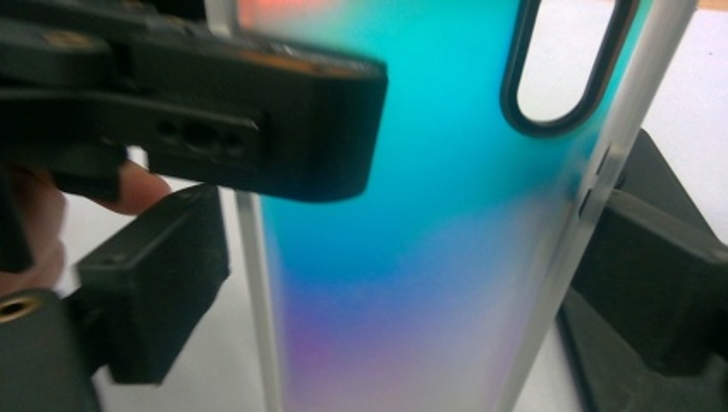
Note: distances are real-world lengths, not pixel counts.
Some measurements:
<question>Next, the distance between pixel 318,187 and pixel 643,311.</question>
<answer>about 6.6 centimetres</answer>
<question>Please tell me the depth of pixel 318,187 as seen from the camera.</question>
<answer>about 6.5 centimetres</answer>
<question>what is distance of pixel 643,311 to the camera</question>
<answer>about 7.1 centimetres</answer>
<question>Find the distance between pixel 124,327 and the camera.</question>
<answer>about 6.1 centimetres</answer>
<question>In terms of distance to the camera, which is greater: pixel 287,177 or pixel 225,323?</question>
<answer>pixel 225,323</answer>
